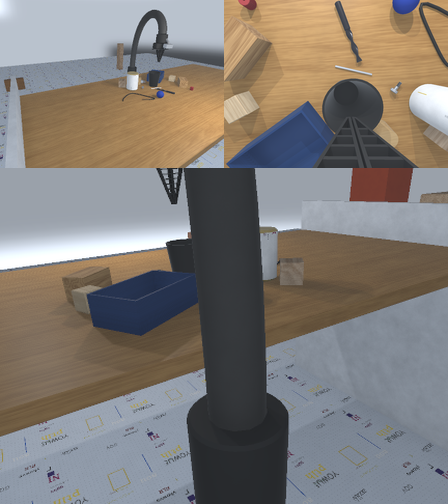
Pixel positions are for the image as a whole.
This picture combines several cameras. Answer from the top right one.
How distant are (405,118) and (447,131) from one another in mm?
97

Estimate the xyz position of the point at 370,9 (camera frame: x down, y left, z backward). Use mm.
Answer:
(-141, -65, -246)

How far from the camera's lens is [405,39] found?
255mm

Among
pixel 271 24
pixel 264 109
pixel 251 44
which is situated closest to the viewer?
pixel 251 44

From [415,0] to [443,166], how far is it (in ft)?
1.169

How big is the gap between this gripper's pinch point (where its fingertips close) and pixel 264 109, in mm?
237

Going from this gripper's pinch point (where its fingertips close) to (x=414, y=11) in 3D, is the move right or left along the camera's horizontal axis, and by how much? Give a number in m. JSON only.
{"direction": "right", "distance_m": 0.139}

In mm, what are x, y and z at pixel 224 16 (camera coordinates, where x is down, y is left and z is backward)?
(-127, 209, -243)

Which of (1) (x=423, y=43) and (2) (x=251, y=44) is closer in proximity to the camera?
(2) (x=251, y=44)

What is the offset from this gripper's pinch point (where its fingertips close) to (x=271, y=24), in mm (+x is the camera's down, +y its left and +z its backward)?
(-145, 133, -148)

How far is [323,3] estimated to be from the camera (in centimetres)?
24.3

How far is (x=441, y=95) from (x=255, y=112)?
341mm

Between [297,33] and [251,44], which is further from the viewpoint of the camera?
[297,33]

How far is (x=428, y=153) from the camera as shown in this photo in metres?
0.293

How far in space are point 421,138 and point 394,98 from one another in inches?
4.46

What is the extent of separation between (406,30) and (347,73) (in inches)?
5.58

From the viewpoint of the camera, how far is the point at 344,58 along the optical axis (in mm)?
259

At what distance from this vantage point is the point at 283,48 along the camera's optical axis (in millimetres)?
254

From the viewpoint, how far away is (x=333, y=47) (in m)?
0.255

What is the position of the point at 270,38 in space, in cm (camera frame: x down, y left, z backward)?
(-8.8, 12.6, -25.1)

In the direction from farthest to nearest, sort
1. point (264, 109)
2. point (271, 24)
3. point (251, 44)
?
1. point (264, 109)
2. point (271, 24)
3. point (251, 44)

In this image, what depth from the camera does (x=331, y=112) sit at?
0.207m

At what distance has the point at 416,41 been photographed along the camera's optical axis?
0.841ft

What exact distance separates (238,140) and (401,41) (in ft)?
1.303

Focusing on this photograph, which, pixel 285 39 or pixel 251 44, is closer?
pixel 251 44

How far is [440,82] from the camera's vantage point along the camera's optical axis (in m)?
0.269

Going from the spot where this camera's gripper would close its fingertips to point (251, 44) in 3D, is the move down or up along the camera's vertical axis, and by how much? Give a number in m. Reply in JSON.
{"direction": "up", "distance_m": 0.093}
